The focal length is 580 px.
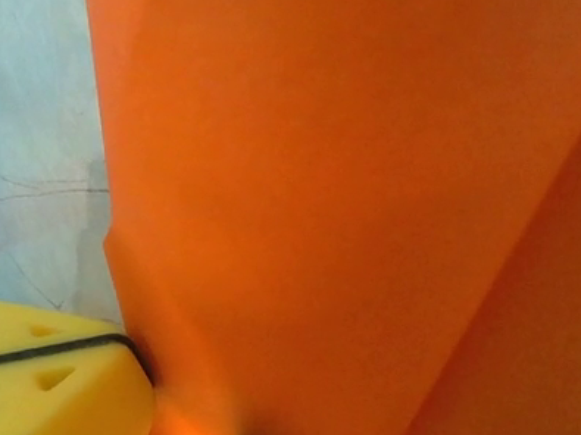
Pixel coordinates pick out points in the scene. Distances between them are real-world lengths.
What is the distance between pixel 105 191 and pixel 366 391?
0.164 feet

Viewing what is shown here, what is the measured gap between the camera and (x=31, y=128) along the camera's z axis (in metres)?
0.094

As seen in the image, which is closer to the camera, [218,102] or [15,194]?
[218,102]

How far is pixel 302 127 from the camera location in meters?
0.063

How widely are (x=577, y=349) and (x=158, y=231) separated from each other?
5.4cm

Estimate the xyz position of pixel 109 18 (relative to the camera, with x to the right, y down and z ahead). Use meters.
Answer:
(-0.024, -0.026, 0.075)

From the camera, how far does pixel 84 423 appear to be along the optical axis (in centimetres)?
7.9

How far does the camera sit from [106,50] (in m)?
0.078

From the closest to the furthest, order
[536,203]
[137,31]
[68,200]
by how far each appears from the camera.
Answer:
[536,203] → [137,31] → [68,200]

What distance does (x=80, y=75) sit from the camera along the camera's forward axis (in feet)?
0.274

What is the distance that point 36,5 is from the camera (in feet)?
0.275

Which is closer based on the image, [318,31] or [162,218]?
[318,31]

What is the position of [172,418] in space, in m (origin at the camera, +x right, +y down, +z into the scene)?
(-0.020, 0.035, 0.097)

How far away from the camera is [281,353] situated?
0.246 ft

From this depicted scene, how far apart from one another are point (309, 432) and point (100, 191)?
4.8cm

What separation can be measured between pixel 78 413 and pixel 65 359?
0.42 inches

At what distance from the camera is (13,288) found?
11.6 cm

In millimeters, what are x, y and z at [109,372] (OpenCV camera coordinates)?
(-28, 24, 85)

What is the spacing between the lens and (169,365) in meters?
0.091

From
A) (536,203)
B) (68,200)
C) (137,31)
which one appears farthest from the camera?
(68,200)

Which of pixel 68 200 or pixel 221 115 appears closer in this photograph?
pixel 221 115

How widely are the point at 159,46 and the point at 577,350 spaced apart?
0.186ft

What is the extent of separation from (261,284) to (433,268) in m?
0.023
